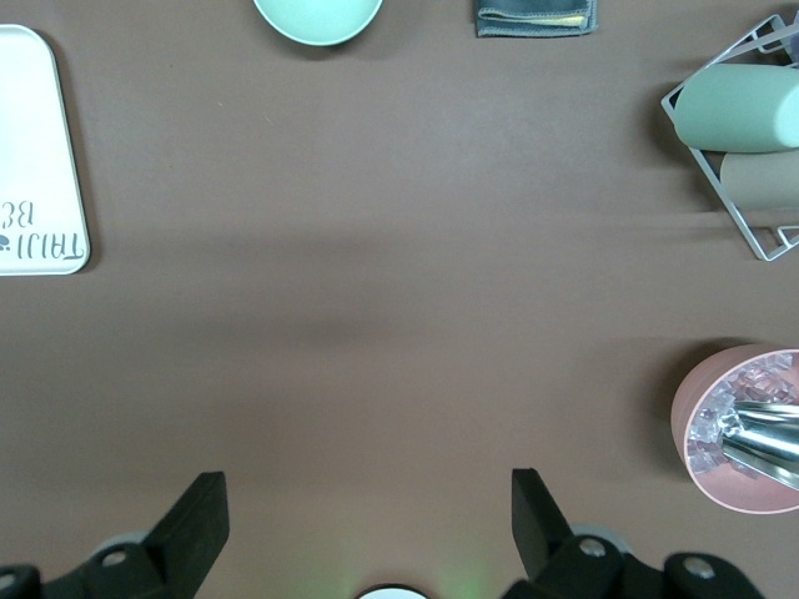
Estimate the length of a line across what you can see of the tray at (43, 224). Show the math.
Real span ≈ 25.3 cm
Opposite edges: (44, 43), (44, 273)
Span in pixels = 273 - 43 = 230 px
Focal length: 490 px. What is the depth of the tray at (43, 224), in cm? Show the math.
Distance = focal length · real span / span in pixels = 490 · 25.3 / 230 = 53.9 cm
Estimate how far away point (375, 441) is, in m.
0.62
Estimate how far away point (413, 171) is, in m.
0.54
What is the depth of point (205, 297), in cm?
57.9
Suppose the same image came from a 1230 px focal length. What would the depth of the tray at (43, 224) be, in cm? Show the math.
Distance = focal length · real span / span in pixels = 1230 · 25.3 / 230 = 135.3 cm
